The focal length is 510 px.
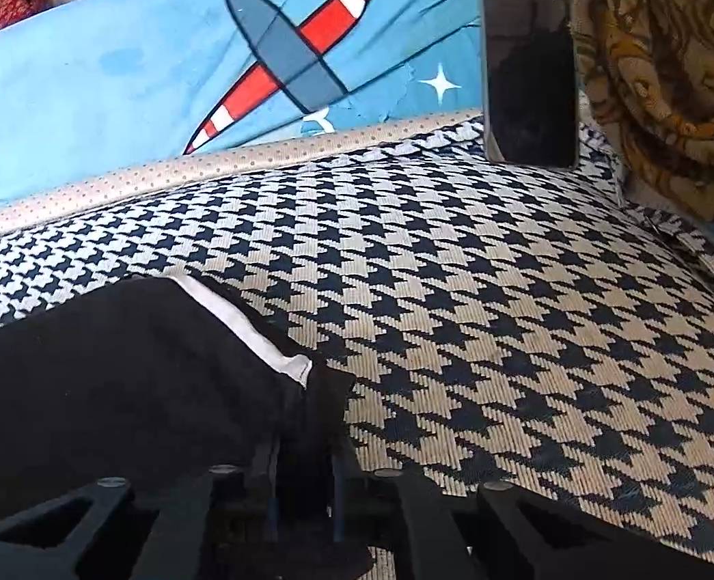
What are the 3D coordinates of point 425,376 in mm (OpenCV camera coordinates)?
(27, 34, 200)

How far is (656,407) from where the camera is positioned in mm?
174

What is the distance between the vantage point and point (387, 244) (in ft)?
0.902

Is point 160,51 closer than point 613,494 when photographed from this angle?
No

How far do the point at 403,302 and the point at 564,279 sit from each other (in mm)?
83

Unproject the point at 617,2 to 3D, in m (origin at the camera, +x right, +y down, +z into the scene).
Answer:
(0.120, -0.130, 0.181)

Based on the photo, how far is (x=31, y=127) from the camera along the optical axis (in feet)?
1.179

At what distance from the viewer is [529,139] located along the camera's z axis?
37.2 cm

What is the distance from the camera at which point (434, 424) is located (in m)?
0.181

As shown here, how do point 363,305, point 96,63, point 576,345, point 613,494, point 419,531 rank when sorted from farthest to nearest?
point 96,63, point 363,305, point 576,345, point 613,494, point 419,531

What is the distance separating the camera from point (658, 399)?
177 mm

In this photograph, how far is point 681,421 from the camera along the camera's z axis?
0.167 meters

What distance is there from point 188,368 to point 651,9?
0.250 meters

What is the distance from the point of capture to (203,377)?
0.171 meters

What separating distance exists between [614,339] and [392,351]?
100mm

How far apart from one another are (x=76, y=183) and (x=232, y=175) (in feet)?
0.453

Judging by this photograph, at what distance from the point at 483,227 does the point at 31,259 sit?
0.993 feet

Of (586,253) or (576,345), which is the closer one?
(576,345)

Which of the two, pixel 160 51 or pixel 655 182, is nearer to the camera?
pixel 655 182

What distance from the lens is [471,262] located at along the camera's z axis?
10.06 inches

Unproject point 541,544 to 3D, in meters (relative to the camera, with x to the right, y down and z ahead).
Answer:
(0.028, 0.036, 0.064)

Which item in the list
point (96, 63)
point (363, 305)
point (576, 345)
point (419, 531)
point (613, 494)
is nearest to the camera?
point (419, 531)

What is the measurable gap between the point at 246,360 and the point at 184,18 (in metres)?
0.315
